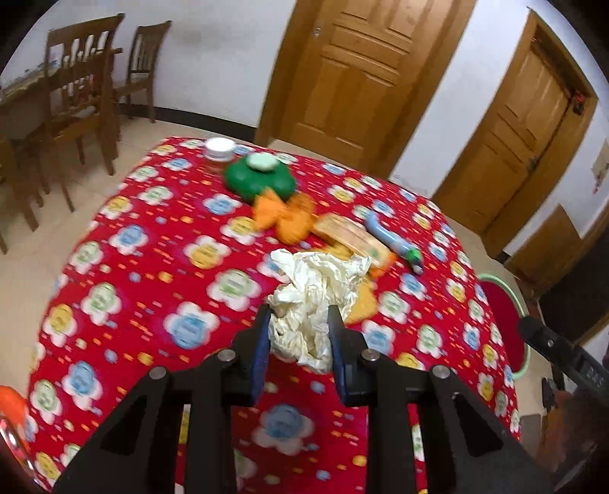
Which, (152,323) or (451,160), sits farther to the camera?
(451,160)

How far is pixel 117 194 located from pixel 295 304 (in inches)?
10.58

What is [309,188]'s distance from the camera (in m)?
0.326

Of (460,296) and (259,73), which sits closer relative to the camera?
(460,296)

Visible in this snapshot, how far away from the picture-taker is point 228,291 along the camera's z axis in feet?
0.624

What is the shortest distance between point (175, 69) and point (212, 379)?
79.64 inches

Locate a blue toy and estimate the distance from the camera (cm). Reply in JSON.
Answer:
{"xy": [396, 239], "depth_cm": 27.9}

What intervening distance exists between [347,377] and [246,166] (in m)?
0.269

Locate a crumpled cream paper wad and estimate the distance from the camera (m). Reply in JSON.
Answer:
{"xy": [316, 281], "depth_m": 0.113}

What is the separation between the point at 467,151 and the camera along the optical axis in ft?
3.842

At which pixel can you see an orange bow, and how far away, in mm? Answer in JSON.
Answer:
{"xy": [286, 217], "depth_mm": 245}

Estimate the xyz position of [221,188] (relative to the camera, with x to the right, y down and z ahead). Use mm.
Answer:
(-101, -80, 276)

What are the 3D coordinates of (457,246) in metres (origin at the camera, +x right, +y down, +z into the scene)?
(0.284, -0.009, 0.361)

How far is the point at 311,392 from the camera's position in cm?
15.3

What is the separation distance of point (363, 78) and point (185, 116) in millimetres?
1364

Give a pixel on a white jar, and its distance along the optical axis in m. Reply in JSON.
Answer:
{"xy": [220, 149], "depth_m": 0.266}

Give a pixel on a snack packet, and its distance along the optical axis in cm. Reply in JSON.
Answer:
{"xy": [354, 238], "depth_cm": 25.1}

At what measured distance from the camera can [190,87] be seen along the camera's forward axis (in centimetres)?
128.2

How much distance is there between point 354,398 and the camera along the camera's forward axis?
63mm

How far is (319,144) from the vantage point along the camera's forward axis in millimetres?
1643

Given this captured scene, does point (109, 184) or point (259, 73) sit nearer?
point (109, 184)

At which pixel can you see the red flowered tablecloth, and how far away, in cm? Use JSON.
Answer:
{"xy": [160, 266], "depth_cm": 18.3}

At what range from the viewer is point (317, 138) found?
1613mm
